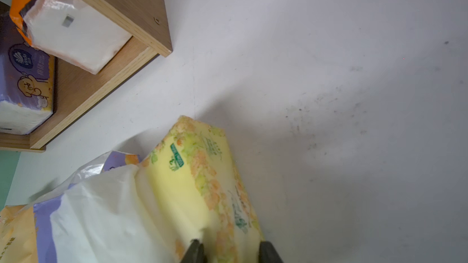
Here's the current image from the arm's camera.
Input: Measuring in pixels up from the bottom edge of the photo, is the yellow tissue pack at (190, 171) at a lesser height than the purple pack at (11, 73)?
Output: Yes
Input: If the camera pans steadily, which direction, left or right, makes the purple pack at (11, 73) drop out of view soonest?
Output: Right
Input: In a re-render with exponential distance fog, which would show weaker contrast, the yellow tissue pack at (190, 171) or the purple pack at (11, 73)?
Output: The purple pack
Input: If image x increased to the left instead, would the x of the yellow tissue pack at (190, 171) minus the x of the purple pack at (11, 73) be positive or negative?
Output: Negative
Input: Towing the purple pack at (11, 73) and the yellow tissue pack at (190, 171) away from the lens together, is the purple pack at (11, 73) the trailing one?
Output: No
